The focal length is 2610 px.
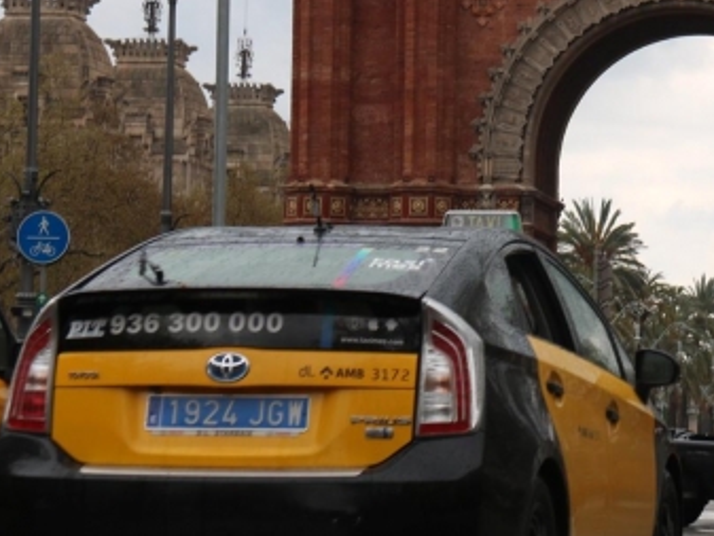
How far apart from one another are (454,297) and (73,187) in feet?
175

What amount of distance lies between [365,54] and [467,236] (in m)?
40.3

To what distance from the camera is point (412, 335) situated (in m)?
9.12

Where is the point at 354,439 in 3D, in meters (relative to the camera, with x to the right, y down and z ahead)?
(-0.01, 0.59, 8.98)

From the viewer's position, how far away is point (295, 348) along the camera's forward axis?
9105 mm

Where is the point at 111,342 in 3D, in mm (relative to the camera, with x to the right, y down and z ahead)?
(-867, 261, 9295)

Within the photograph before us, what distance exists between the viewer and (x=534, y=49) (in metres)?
49.5

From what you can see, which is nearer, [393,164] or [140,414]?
[140,414]

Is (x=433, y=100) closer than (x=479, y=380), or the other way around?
(x=479, y=380)

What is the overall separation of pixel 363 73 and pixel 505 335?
40728 mm

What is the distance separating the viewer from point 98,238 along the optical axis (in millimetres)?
70029

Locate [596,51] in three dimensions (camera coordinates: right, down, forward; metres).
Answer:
(4.72, -4.26, 51.29)

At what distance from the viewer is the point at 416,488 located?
888 centimetres

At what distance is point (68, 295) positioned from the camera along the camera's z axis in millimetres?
9386

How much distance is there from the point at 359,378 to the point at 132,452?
828mm

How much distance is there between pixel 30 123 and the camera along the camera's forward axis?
38.8 meters

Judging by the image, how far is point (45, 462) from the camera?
918 centimetres

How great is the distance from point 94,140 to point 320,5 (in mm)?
17478

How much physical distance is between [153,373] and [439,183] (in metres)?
40.0

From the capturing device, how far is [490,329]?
31.1ft

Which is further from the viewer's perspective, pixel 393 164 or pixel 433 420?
pixel 393 164
